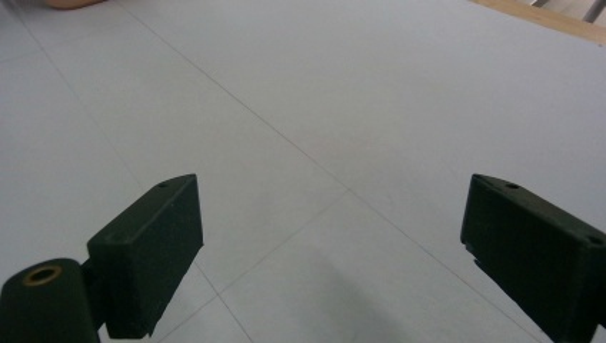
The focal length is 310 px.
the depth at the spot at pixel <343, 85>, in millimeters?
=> about 252 mm
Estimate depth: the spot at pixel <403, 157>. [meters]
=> about 0.202 m
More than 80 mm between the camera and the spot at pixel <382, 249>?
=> yes
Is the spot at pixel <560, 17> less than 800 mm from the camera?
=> yes
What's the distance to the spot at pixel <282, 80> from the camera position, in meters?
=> about 0.256 m
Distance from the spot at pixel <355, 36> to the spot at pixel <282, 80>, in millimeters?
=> about 99 mm
